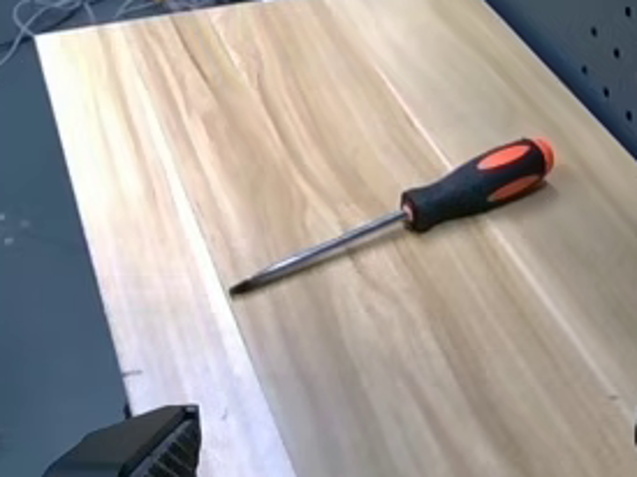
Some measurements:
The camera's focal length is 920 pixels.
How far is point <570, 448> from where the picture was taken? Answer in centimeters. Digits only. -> 34.9
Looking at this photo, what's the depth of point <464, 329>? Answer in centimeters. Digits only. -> 39.7
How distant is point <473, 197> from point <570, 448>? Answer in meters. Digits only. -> 0.147
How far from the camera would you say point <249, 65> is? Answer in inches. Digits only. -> 22.1
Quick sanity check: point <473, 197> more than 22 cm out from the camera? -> yes
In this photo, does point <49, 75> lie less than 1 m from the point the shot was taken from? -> yes
